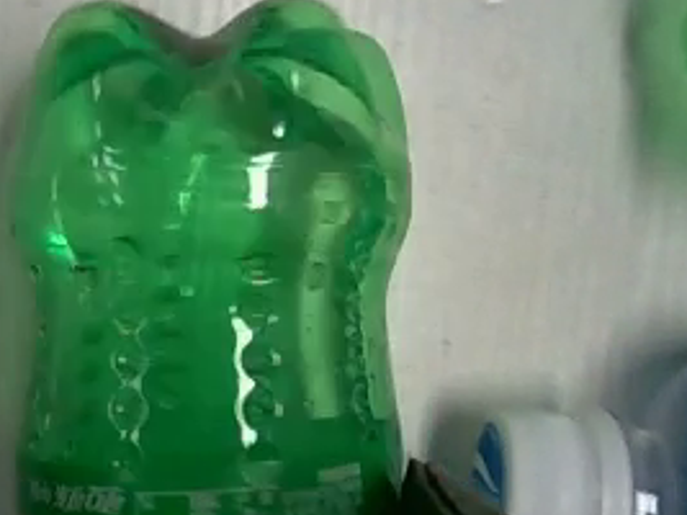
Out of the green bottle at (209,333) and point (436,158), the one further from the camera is point (436,158).
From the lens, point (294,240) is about 13 cm away.
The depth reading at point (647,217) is 21 cm.
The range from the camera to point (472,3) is 20 cm.
